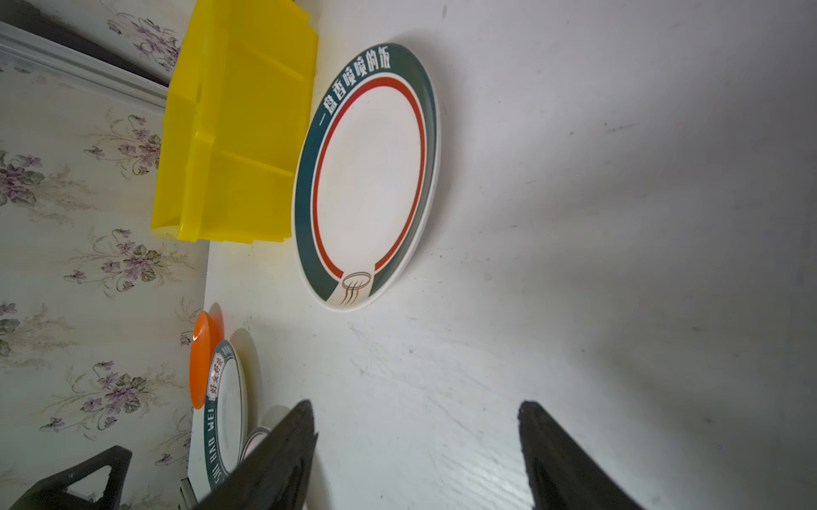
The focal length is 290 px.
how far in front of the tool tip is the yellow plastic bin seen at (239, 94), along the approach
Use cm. 22.5 centimeters
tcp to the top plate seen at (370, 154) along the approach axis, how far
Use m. 0.173 meters
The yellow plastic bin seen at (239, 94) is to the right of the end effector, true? no
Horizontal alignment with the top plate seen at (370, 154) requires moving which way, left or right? left
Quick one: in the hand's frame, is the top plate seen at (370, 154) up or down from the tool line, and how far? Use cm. up 5.0 centimeters
